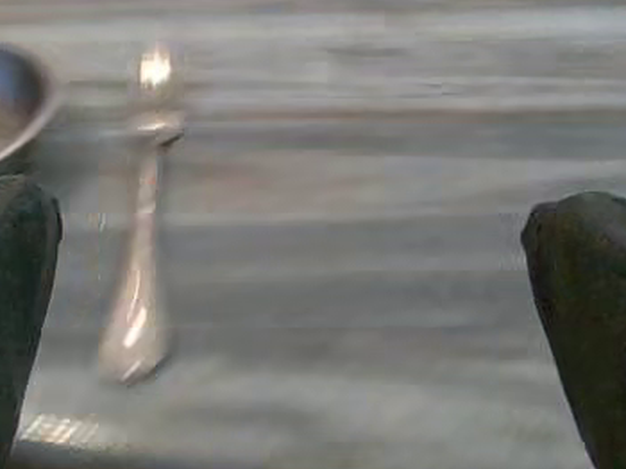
nearer item, the point at (625, 92) vs the point at (380, 317)	point at (380, 317)
dist the point at (625, 92) to the point at (92, 410) (meters)	0.285
the point at (285, 242) z-depth (meters)	0.257
the point at (13, 79) to the point at (389, 394) depth separation (meters)	0.097
